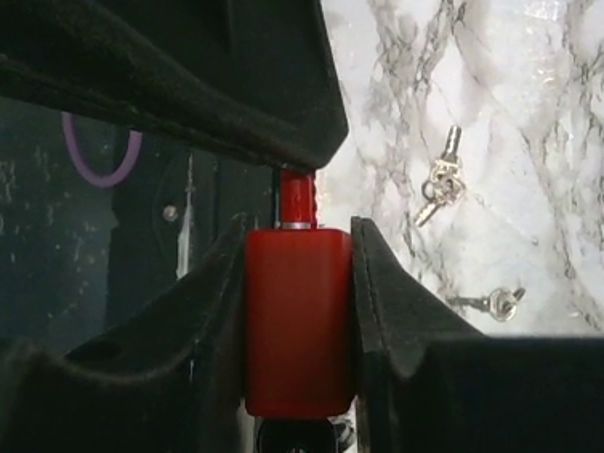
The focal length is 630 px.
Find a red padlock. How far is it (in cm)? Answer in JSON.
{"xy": [297, 268], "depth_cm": 10.7}
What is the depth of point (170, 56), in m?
0.07
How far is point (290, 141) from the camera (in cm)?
9.7
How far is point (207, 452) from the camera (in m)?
0.08
